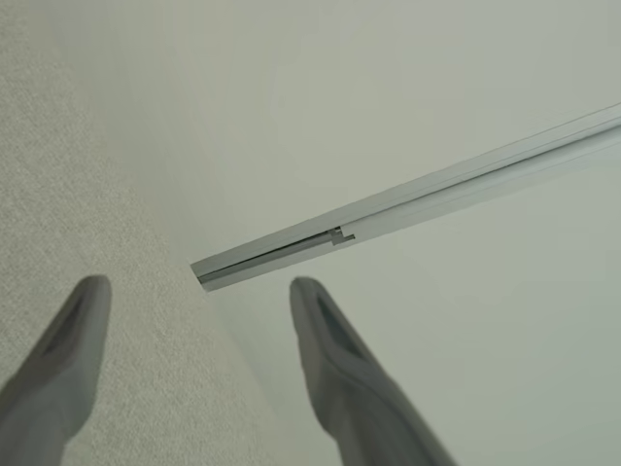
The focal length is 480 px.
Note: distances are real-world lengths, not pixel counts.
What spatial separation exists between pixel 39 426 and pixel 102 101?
67.7 cm

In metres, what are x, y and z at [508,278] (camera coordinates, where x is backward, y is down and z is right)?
(-0.818, 0.074, 0.305)

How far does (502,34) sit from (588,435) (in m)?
0.75

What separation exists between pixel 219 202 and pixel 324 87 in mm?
225

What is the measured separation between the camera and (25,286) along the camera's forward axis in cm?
20.9

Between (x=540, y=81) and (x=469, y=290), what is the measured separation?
32.2 cm

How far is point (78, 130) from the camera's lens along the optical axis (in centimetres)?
32.8

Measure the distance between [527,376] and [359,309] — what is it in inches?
12.91

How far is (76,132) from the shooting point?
12.72 inches

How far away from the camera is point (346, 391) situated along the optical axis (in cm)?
7.7

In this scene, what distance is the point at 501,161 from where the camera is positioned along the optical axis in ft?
2.41

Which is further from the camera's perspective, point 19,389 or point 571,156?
point 571,156

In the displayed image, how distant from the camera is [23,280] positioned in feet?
0.69

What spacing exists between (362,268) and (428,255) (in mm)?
101

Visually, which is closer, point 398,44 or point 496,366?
point 398,44

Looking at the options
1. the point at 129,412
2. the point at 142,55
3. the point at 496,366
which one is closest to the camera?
the point at 129,412

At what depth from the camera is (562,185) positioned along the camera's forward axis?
0.76 metres

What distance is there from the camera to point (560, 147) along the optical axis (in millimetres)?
734

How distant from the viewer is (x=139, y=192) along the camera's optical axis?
397mm

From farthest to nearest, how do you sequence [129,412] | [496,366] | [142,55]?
[496,366] > [142,55] > [129,412]

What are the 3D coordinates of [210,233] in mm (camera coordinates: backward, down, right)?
(-752, 0, -161)

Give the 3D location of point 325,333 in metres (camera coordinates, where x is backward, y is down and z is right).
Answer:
(-0.088, 0.018, 0.002)

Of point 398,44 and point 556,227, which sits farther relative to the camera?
point 556,227
